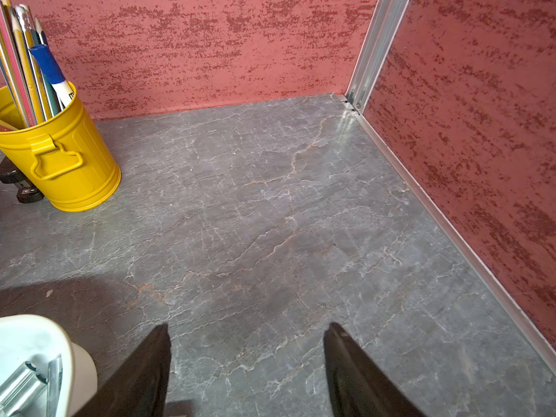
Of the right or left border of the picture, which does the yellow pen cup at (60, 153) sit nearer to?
Left.
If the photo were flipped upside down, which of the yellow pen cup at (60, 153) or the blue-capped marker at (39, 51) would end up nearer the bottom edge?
The blue-capped marker.
